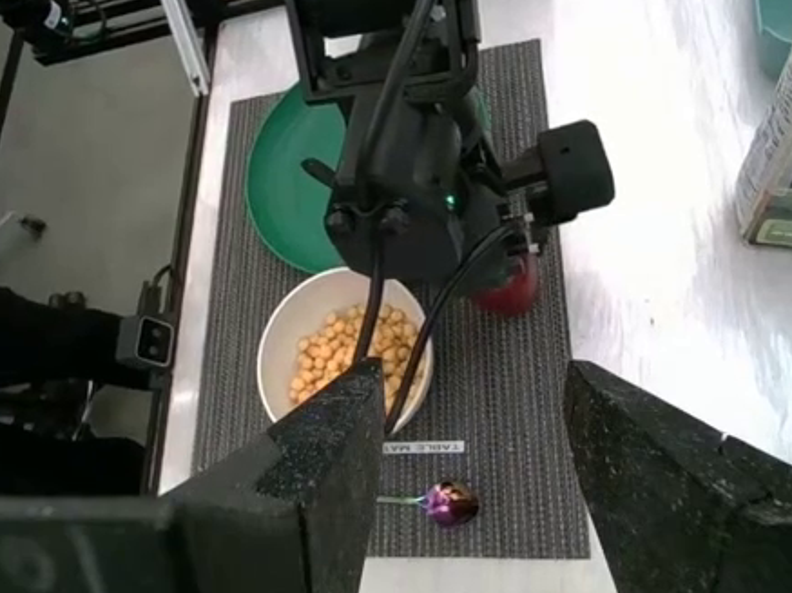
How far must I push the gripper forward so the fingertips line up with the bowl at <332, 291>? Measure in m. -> roughly 0.395 m
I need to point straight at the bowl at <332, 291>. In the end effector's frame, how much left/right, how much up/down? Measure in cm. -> left 9.3 cm; down 13.3 cm
